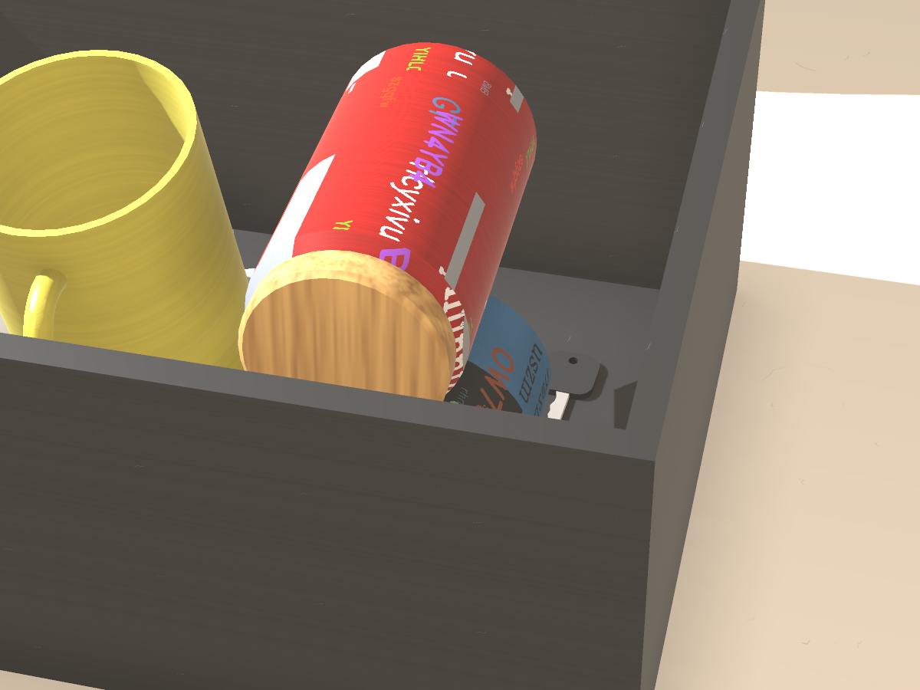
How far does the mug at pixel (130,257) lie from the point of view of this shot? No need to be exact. 69cm.
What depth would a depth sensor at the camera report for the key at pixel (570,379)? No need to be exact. 84cm.
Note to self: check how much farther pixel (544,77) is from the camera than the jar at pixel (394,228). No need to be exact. 16cm.
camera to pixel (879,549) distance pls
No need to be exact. 78cm.
